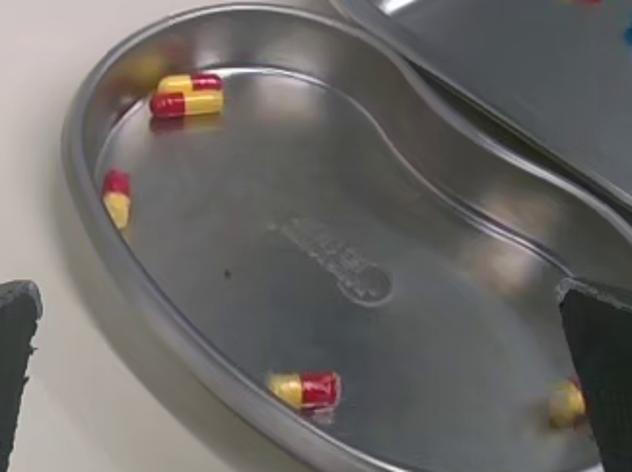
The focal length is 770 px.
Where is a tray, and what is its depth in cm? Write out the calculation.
Location: (333, 226)
Opposite edges: (92, 72), (546, 400)
Apparent span = √((546 − 92)² + (400 − 72)²) = 560 px
Real span ≈ 14.7 cm
Distance = focal length × real span ÷ apparent span = 770 × 14.7 ÷ 560 = 20.2 cm
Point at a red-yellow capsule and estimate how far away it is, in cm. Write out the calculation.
Location: (203, 100)
Opposite edges: (150, 107), (222, 100)
Apparent span = √((222 − 150)² + (107 − 100)²) = 72 px
Real span ≈ 2.3 cm
Distance = focal length × real span ÷ apparent span = 770 × 2.3 ÷ 72 = 24.6 cm
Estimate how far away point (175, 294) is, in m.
0.194
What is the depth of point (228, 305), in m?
0.194
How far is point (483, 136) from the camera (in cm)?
21.7
